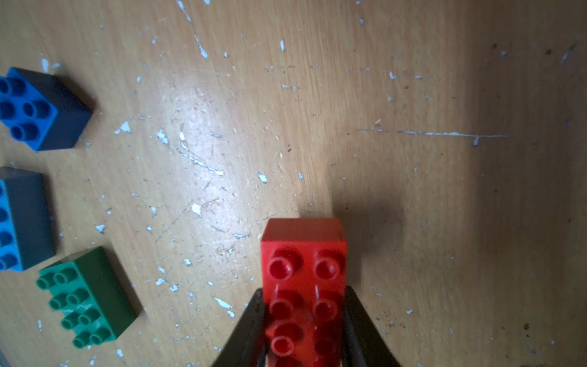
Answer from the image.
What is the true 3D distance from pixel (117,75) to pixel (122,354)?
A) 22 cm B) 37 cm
A
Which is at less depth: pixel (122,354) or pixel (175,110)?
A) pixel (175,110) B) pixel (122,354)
A
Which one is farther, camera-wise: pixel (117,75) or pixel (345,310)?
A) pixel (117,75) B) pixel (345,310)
A
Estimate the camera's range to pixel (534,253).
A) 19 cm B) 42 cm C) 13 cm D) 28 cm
C
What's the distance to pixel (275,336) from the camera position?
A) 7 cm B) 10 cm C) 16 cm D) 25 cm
A
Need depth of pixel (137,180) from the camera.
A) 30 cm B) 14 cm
B
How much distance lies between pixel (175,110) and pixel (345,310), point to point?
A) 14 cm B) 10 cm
A
